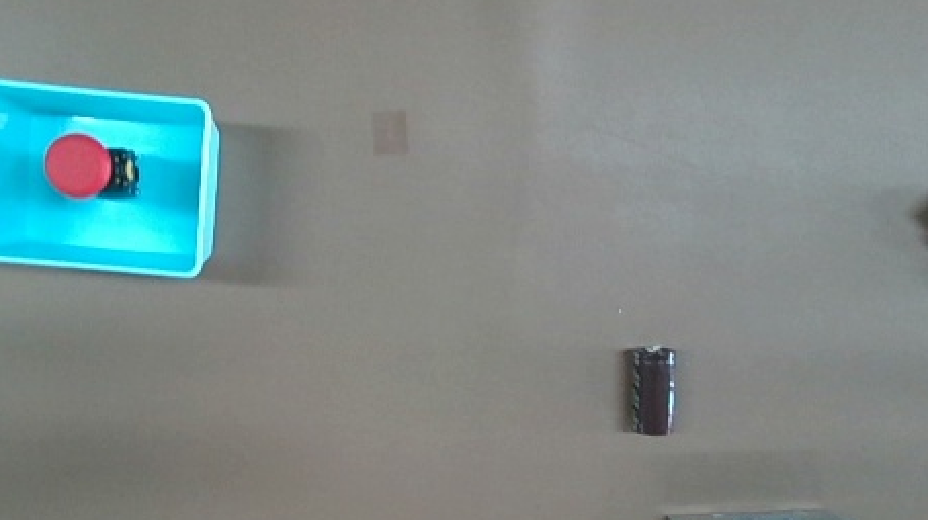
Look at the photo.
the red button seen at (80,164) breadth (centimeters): 3.9
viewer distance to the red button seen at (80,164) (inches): 18.8
